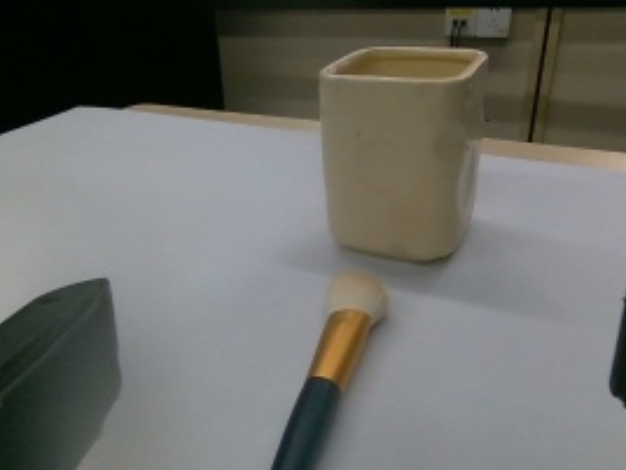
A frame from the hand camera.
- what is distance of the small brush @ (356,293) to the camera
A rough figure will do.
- roughly 25 centimeters
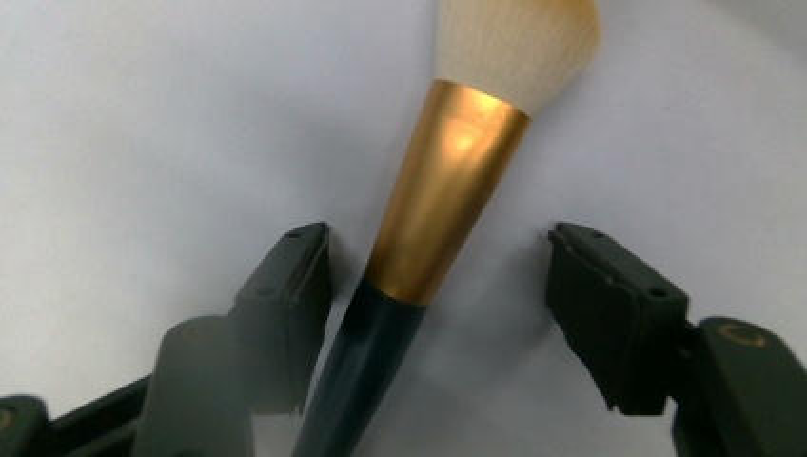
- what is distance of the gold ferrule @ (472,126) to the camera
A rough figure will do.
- roughly 7 centimeters
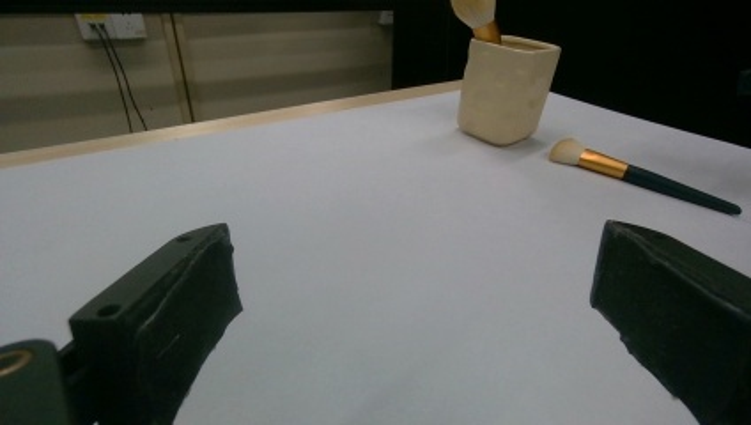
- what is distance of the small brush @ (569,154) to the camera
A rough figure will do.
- roughly 42 centimeters
